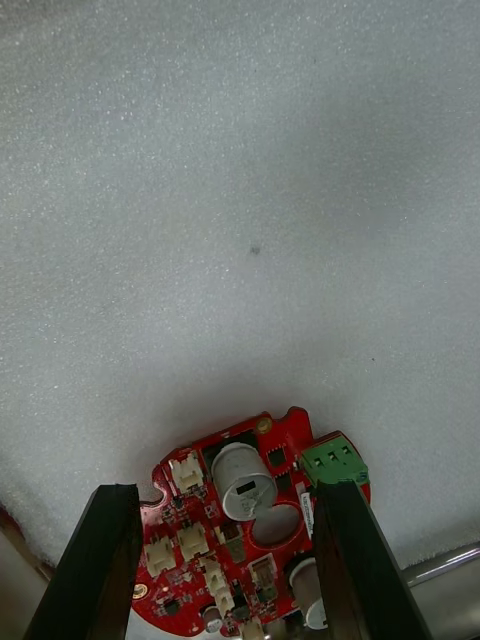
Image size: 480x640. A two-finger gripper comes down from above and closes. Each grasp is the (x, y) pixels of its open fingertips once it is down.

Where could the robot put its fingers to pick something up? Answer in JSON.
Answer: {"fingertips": [[210, 422], [226, 519]]}

